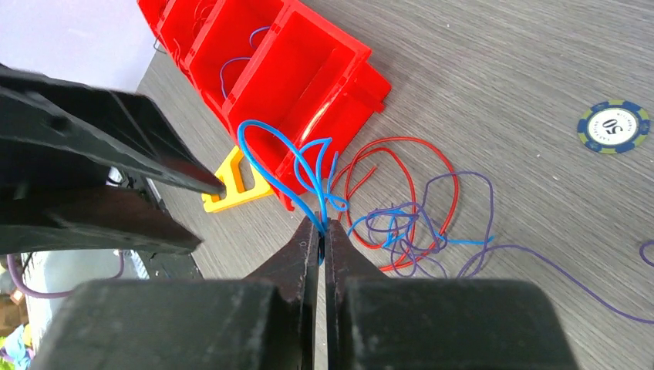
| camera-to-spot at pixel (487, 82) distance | 30 cm. |
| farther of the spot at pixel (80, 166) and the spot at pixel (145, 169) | The spot at pixel (80, 166). |
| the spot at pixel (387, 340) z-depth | 3 cm. |
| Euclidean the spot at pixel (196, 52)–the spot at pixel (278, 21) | 14 cm. |
